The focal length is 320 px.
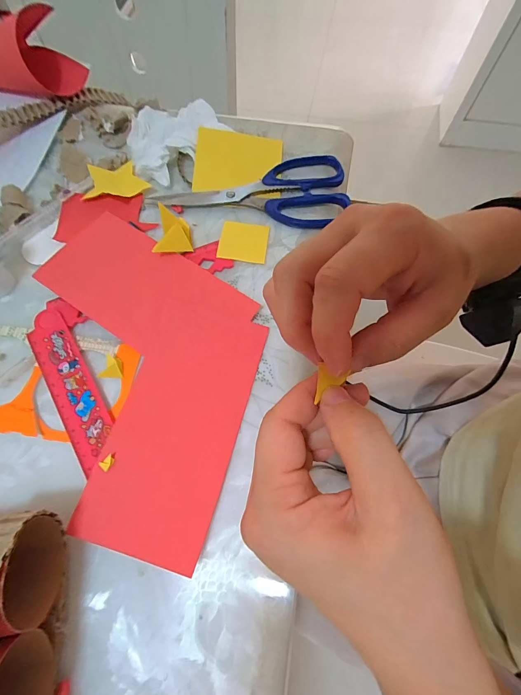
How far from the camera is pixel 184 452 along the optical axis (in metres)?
0.217

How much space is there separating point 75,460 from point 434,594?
21.9 centimetres

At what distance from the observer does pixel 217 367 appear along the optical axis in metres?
0.241

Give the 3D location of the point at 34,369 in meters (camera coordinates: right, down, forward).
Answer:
(-0.174, 0.017, 0.243)

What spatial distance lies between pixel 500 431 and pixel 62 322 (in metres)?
0.405

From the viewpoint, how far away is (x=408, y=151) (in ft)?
4.642

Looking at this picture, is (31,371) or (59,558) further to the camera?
(31,371)

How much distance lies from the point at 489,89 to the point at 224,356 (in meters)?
1.586

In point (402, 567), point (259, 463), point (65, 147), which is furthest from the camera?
point (65, 147)

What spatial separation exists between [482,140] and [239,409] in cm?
171.3

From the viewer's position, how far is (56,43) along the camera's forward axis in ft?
1.977

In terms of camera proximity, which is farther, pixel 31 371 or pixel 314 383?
pixel 31 371

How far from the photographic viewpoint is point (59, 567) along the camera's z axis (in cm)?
19.4

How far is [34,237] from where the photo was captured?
290mm

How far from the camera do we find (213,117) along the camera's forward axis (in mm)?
336

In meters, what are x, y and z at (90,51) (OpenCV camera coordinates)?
(-0.331, -0.577, 0.617)

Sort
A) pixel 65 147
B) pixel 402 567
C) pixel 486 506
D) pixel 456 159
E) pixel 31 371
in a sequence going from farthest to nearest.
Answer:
1. pixel 456 159
2. pixel 65 147
3. pixel 486 506
4. pixel 31 371
5. pixel 402 567

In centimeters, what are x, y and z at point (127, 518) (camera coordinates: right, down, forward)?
(-8.3, 10.6, 19.7)

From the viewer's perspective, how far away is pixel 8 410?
231 millimetres

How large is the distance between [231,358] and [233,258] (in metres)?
0.091

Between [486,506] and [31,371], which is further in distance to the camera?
[486,506]

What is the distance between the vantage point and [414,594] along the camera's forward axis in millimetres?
104

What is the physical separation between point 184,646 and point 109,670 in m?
0.045
